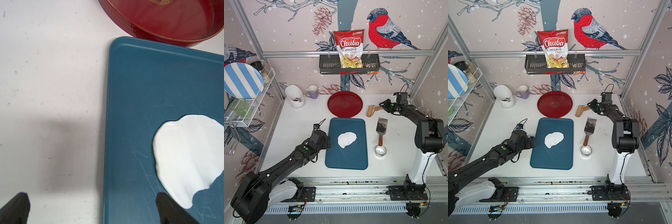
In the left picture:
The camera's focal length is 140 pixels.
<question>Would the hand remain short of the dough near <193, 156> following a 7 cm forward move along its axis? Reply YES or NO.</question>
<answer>YES</answer>
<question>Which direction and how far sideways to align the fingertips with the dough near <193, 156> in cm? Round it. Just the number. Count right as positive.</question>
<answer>14</answer>
